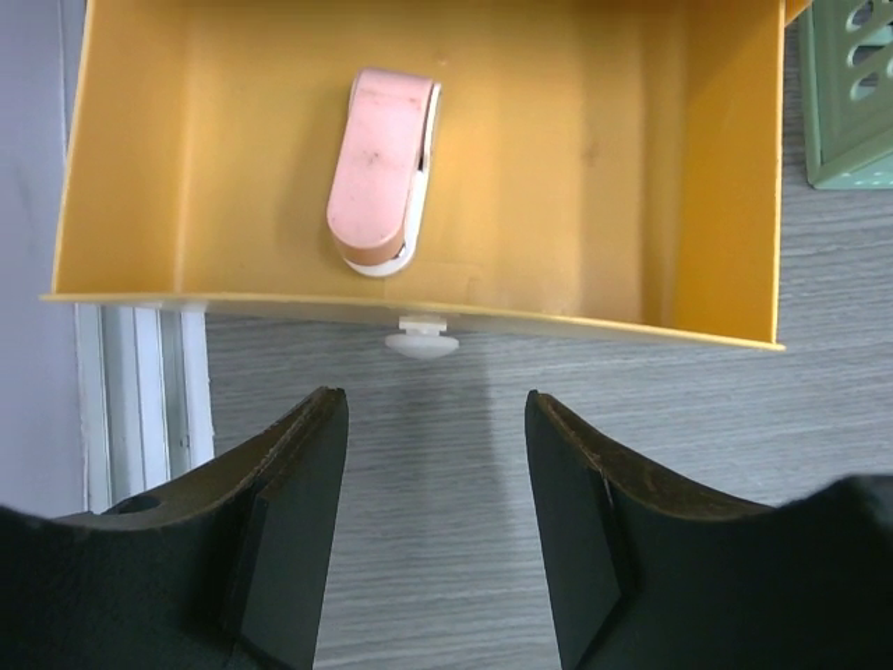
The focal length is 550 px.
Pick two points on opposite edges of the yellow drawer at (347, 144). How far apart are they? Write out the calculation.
True span ≈ 18.0 cm
Opposite edges: (73, 125), (779, 174)
Apparent span = √((779 - 73)² + (174 - 125)²) = 708 px
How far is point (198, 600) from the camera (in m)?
0.06
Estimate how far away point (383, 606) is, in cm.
19.1
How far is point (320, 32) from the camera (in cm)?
20.3
